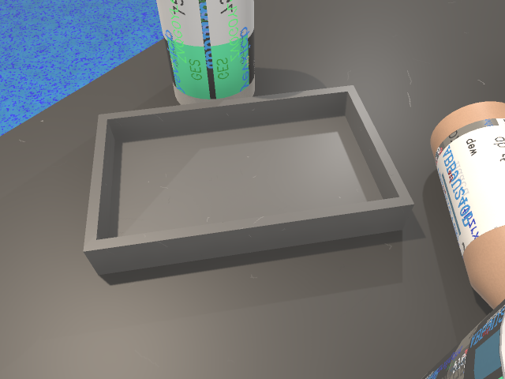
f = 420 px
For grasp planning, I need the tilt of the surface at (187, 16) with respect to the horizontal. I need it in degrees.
90

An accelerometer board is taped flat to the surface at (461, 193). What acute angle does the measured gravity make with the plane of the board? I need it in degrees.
18

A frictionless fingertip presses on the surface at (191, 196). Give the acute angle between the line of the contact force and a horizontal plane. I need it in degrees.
90

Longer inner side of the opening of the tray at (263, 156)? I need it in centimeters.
16.8

